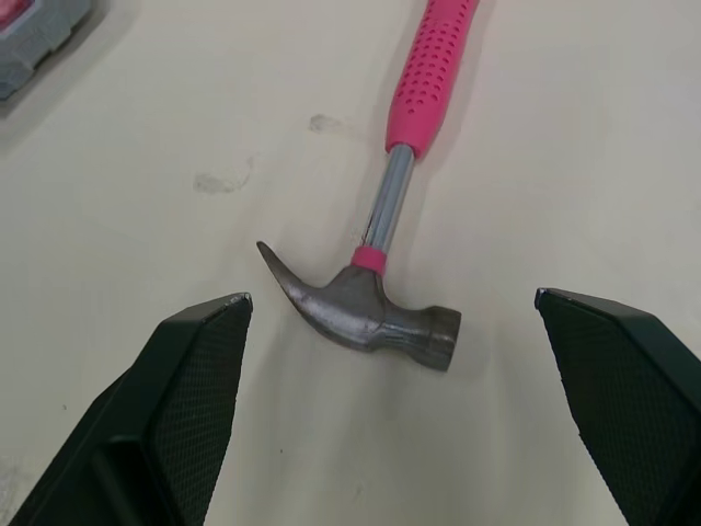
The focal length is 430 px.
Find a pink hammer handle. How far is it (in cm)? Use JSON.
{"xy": [422, 95], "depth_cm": 16.6}
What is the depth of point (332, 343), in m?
0.152
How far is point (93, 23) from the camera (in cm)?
23.6
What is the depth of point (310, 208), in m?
0.175
